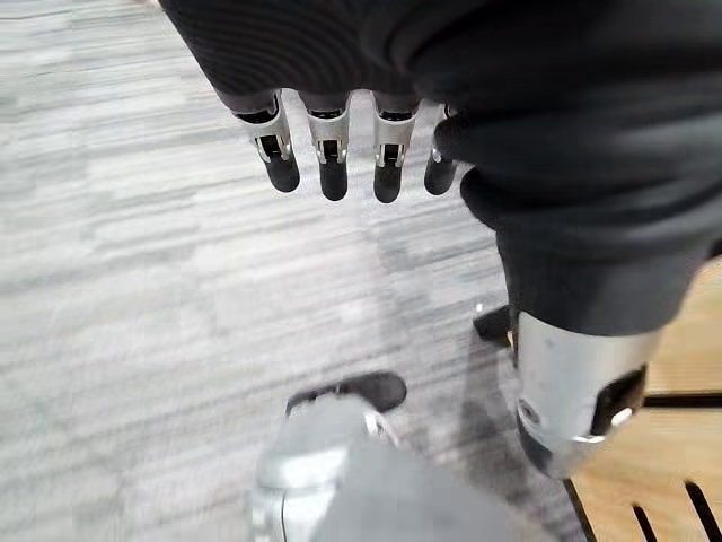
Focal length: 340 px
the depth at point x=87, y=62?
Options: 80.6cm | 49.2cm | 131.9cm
80.6cm
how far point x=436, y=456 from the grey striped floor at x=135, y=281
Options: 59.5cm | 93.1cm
59.5cm
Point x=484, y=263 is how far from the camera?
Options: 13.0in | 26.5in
26.5in
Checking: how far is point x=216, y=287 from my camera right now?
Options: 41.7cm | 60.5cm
60.5cm
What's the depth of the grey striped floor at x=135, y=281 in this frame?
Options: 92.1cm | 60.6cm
60.6cm
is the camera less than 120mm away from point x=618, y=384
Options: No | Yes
Yes
